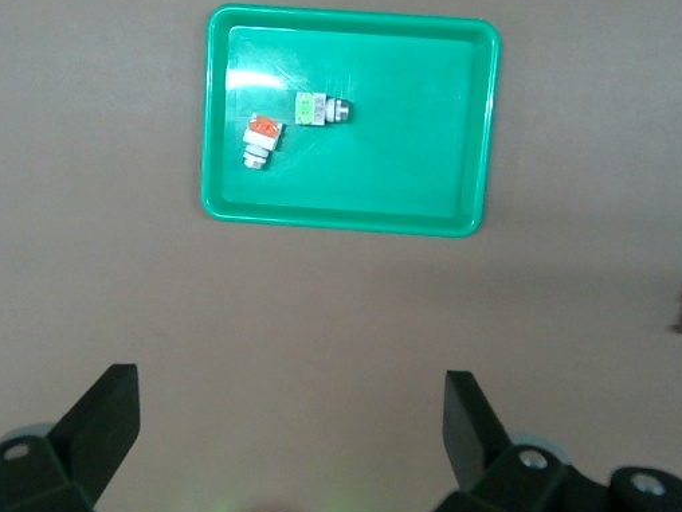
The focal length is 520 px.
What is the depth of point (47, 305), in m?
0.672
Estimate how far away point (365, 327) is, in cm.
66.7
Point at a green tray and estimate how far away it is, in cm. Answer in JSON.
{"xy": [428, 144], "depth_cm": 63.4}
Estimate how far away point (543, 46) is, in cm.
61.5
